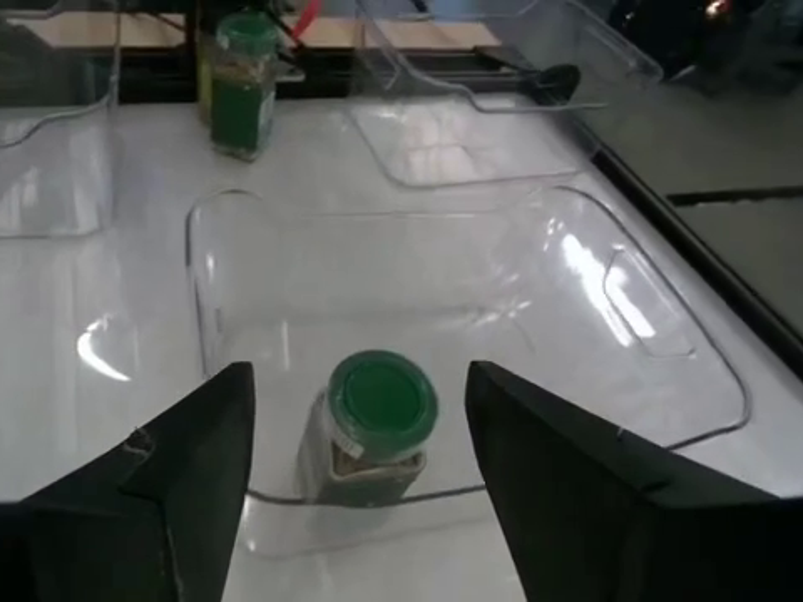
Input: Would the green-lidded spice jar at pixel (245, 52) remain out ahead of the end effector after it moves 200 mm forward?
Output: Yes.
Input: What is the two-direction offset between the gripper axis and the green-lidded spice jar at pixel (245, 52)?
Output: Left 69 mm; up 86 mm.
